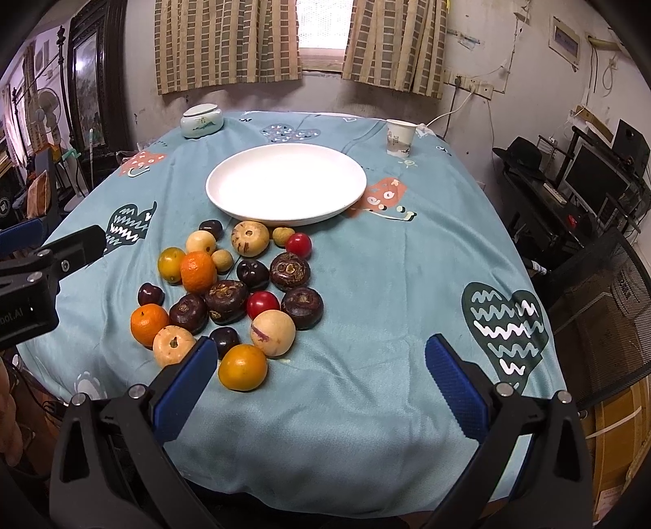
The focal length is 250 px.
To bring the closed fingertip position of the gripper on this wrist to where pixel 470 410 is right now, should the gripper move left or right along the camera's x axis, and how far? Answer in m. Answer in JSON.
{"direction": "right", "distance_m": 0.048}

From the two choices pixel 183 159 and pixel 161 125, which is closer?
pixel 183 159

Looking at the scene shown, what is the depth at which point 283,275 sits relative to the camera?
255 millimetres

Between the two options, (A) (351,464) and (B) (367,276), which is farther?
(B) (367,276)

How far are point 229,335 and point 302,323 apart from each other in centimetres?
6.8

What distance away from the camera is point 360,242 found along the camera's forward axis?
0.316 meters

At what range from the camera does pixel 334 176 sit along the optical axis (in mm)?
420

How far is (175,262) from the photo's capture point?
0.244m

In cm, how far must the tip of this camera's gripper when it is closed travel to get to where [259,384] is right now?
10.3

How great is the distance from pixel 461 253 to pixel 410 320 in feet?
0.461

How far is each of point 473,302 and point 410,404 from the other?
0.483ft

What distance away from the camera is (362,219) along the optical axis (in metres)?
0.344

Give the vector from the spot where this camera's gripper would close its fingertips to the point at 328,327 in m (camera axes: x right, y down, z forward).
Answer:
(0.004, 0.023, 0.106)

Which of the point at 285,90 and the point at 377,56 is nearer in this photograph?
the point at 377,56

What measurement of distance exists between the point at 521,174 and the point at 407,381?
1.135 metres

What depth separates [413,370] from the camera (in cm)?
20.2

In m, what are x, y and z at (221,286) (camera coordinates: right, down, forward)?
(-0.101, 0.020, 0.236)

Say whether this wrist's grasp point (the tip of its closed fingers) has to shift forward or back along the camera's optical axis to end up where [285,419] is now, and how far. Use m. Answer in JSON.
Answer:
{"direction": "forward", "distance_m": 0.040}

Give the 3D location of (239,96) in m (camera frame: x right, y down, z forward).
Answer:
(-0.453, -0.919, 1.077)

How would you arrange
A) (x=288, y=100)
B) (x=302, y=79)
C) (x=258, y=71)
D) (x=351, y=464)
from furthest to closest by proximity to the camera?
(x=288, y=100), (x=302, y=79), (x=258, y=71), (x=351, y=464)

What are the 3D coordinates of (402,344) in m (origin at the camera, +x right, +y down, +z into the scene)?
(0.076, 0.074, 0.222)

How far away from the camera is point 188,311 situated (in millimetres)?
216

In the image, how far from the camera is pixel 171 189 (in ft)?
1.291

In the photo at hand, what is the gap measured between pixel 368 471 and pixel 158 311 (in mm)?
233

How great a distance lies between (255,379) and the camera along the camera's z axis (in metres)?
0.179

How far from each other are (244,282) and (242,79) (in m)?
1.155

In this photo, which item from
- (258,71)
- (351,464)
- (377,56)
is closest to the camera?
(351,464)
